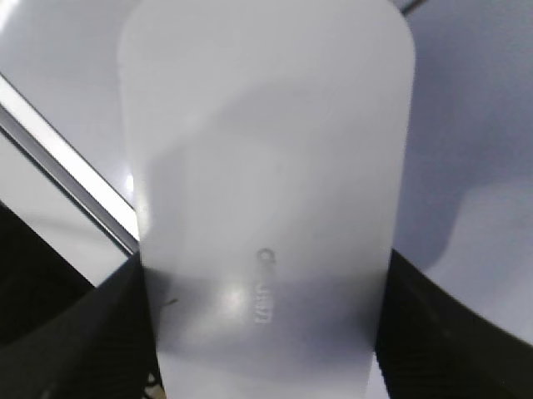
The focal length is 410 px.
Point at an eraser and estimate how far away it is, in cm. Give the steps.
Position in the image: (266, 166)
Edge pixels: (135, 199), (397, 199)
Apparent span = 397 - 135 = 262 px
Real span ~ 5.8 cm
Distance = focal length * real span / apparent span = 410 * 5.8 / 262 = 9.1 cm
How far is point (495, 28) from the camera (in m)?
0.138
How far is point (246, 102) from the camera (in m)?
0.083
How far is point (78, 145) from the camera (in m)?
0.190
